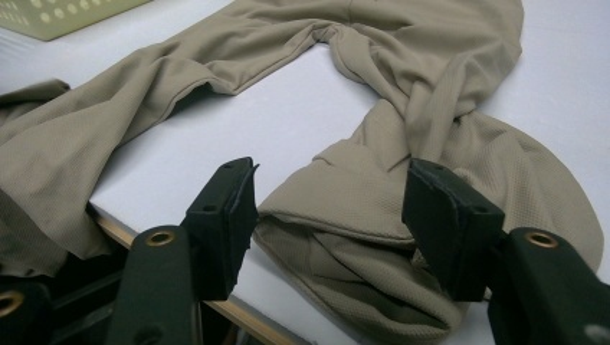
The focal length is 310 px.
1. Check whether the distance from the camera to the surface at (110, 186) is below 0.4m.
yes
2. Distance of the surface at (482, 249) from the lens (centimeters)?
7.2cm
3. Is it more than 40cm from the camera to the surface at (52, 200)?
no
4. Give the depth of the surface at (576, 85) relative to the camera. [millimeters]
230mm
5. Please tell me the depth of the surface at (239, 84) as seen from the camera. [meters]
0.255m
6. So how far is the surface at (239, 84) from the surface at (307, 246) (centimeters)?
16.5cm
